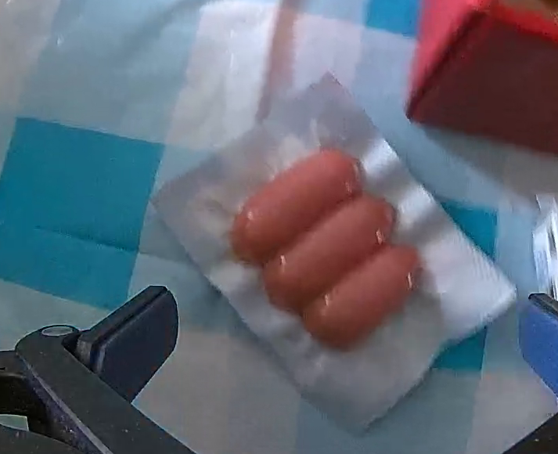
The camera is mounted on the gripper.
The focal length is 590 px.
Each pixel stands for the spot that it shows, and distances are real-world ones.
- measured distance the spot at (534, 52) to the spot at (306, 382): 109 millimeters
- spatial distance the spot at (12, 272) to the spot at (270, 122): 95 millimeters
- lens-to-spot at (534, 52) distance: 127 millimeters
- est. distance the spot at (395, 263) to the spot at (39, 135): 119 millimeters
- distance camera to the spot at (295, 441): 164 millimeters
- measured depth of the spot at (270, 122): 180 millimeters
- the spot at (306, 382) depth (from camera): 166 millimeters
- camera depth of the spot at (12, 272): 172 millimeters
